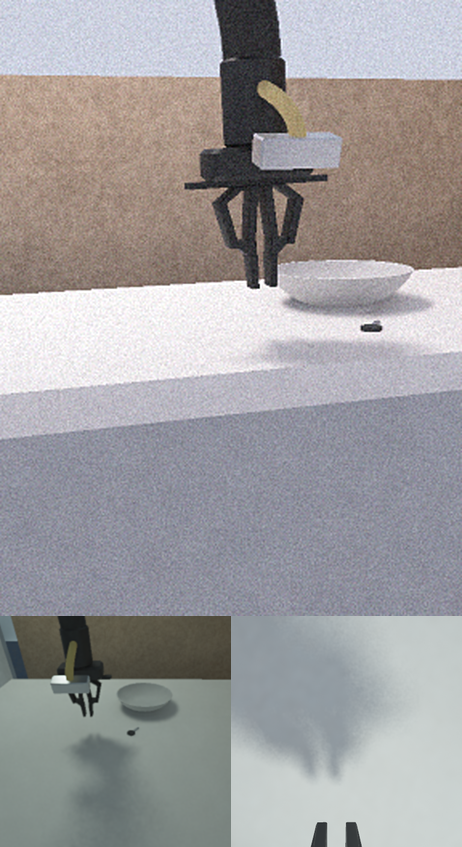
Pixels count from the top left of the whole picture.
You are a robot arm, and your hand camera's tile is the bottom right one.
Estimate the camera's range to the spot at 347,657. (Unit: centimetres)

14.5 cm

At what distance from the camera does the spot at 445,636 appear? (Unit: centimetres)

14.2 cm

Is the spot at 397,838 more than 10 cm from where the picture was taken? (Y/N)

Y

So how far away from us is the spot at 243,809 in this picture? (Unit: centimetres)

17.4 cm

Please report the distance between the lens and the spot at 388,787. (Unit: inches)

6.7 in

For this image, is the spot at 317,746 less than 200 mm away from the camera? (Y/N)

Y

